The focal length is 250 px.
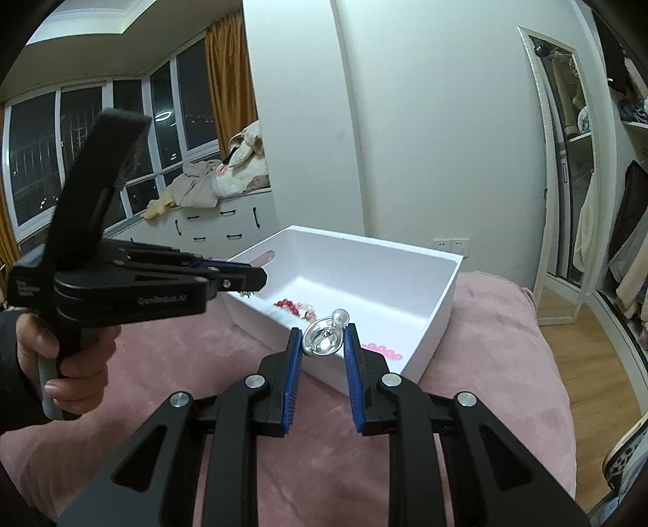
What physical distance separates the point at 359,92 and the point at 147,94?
8.957 feet

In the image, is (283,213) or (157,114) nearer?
(283,213)

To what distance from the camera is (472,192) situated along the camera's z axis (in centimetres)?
89.7

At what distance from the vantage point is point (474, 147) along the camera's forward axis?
0.800m

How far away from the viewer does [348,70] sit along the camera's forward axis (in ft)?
2.414

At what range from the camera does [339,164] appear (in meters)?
0.888

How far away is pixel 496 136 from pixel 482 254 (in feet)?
1.811

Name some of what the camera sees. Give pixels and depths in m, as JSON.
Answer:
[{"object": "pink blanket", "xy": [506, 365], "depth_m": 0.204}]

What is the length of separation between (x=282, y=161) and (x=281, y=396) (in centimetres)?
100.4

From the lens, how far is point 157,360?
11.99 inches

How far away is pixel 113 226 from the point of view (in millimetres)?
1767

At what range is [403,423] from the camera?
0.197 feet

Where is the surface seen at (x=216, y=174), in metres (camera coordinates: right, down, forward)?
(-0.698, -0.620, 1.420)

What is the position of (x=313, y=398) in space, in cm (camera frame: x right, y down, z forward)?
(-1.2, 13.3, 23.4)

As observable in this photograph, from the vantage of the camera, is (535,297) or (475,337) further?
(535,297)

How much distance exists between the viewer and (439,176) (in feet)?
3.000

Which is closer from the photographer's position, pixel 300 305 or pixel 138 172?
pixel 300 305

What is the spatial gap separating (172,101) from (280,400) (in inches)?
117.51
